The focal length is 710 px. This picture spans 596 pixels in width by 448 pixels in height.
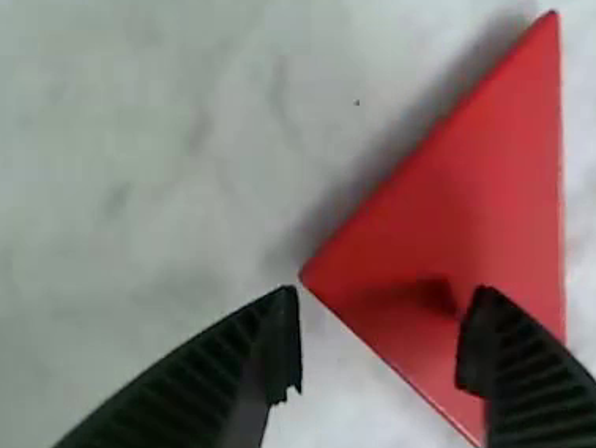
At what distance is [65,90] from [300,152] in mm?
49

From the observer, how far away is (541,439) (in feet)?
0.30

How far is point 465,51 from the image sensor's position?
0.478 ft

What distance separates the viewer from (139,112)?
144 millimetres

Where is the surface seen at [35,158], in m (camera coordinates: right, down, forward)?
(-0.052, -0.013, 0.143)

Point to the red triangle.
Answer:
(473, 209)

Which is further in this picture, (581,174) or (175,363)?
(581,174)

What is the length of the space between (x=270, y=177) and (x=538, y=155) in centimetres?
5.4

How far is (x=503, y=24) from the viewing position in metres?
0.14

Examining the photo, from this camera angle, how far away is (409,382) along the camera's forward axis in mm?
146

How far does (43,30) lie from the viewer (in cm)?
14.2

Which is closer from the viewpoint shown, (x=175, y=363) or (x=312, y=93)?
(x=175, y=363)

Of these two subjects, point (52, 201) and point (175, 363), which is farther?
point (52, 201)

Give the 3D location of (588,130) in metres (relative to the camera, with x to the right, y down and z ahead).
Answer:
(0.059, -0.019, 0.145)

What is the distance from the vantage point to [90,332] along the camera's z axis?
0.14m

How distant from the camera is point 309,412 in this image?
148 millimetres

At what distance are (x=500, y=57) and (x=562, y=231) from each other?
38 millimetres

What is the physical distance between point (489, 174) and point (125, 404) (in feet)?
0.27
